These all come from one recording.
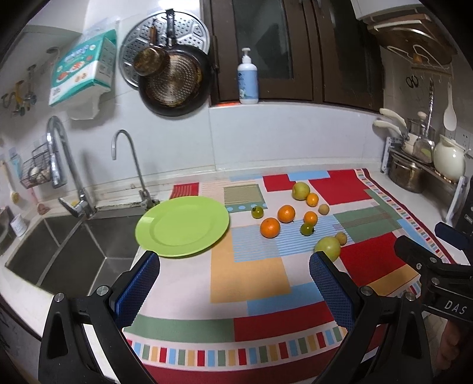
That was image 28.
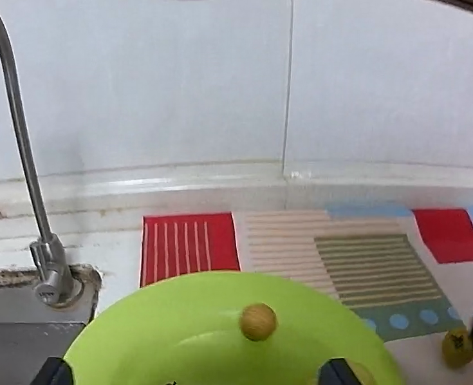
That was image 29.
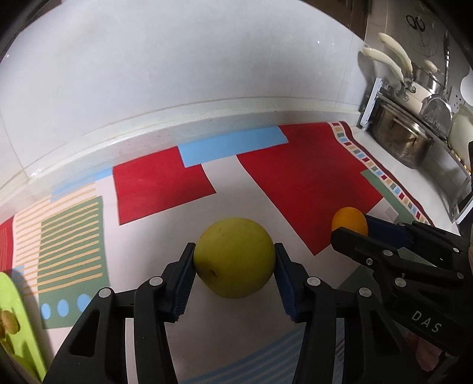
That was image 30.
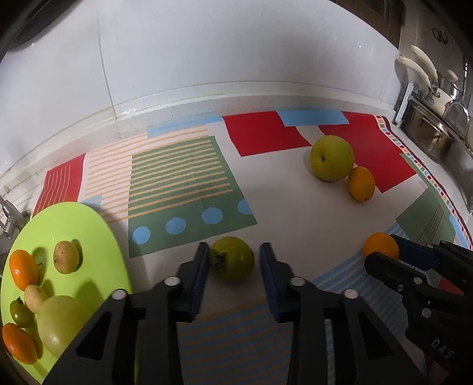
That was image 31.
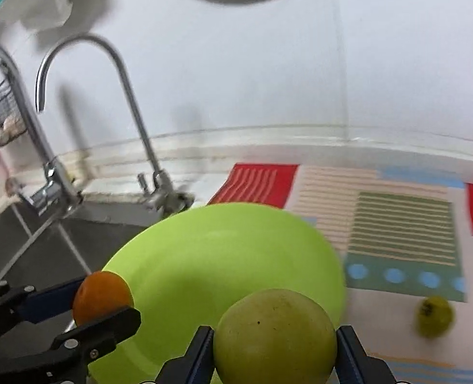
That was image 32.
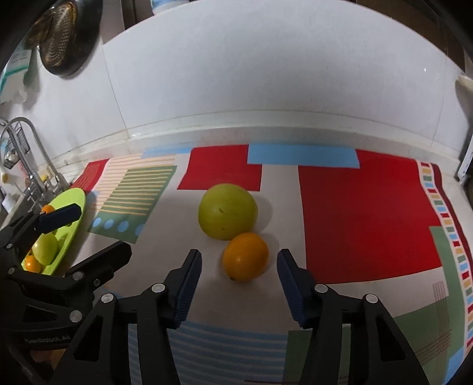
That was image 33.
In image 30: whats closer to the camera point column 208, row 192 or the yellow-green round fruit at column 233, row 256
the yellow-green round fruit at column 233, row 256
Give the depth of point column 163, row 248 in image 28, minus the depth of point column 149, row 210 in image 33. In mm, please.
132 millimeters
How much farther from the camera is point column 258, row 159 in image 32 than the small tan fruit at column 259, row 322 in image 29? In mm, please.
144 millimeters
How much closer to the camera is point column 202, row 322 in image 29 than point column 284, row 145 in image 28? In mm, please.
297 millimeters
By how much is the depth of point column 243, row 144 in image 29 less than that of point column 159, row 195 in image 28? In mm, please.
178 millimeters
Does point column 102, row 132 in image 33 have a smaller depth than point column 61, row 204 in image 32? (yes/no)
yes
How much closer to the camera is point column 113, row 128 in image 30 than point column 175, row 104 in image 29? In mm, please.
193 millimeters
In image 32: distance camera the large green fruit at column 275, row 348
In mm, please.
84 millimeters
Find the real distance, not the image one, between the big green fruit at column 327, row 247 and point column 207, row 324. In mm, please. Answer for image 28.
231 millimeters
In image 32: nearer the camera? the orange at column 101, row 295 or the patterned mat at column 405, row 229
the orange
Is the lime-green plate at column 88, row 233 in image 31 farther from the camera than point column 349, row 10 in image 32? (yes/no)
no
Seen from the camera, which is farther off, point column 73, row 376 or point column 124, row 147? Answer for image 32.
point column 124, row 147
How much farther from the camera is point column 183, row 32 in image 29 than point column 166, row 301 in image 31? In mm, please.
270 millimeters
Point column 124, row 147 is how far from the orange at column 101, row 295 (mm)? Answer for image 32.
411 millimeters
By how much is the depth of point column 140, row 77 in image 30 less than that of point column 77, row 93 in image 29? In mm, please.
195 millimeters
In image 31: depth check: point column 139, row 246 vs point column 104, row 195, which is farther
point column 104, row 195
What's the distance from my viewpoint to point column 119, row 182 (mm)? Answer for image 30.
178 millimeters
